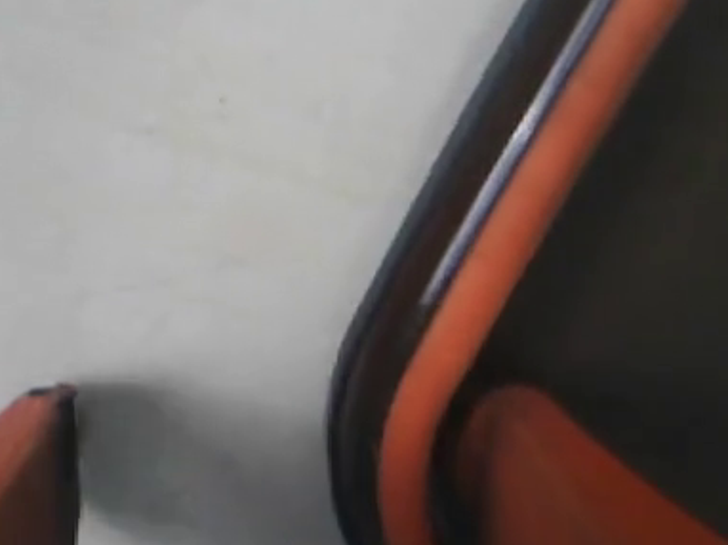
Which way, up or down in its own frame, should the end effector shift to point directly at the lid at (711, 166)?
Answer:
Up.
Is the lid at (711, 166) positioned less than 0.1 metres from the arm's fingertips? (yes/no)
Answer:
Yes.
